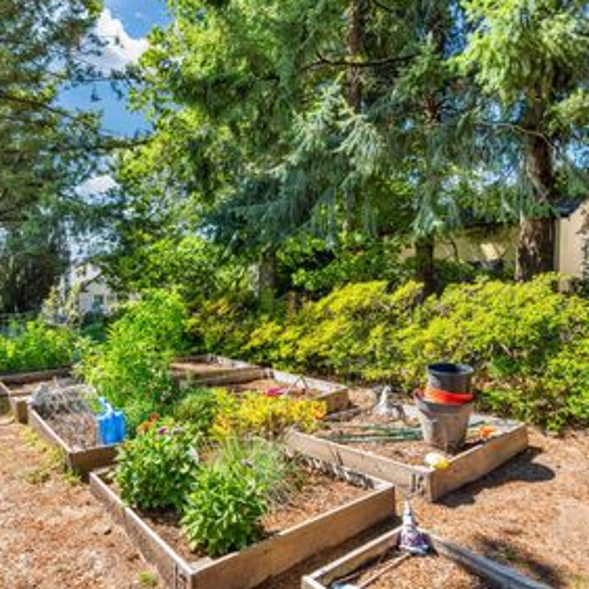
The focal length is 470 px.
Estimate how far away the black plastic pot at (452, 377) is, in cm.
337.6
